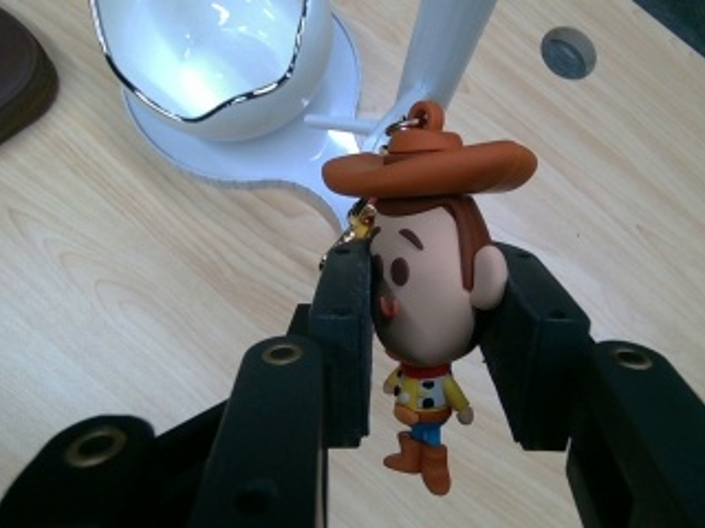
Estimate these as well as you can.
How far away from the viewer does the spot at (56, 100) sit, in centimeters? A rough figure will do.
35 centimeters, roughly.
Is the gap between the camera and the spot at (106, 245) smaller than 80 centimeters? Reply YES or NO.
YES
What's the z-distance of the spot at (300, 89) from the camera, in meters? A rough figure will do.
0.29 meters or so.
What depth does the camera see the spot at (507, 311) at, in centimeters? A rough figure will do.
Around 9 centimeters.
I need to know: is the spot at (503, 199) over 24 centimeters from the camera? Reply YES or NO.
YES
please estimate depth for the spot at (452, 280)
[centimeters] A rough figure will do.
9 centimeters from the camera.
